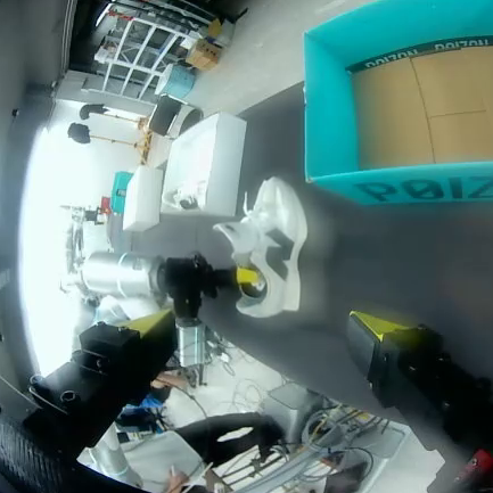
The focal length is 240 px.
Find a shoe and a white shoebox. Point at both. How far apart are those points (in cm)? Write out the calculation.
Shoe: at (268, 239), depth ≈ 44.9 cm
White shoebox: at (199, 169), depth ≈ 71.3 cm
Offset in the image plane ≈ 29.1 cm
Depth offset = 71.3 − 44.9 = 26.4 cm
Straight-line distance = √(offset in the image plane² + depth offset²) = √(29.1² + 26.4²) = 39.3 cm
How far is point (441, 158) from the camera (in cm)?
28.5
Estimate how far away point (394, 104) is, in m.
0.34
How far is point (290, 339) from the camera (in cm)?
47.9
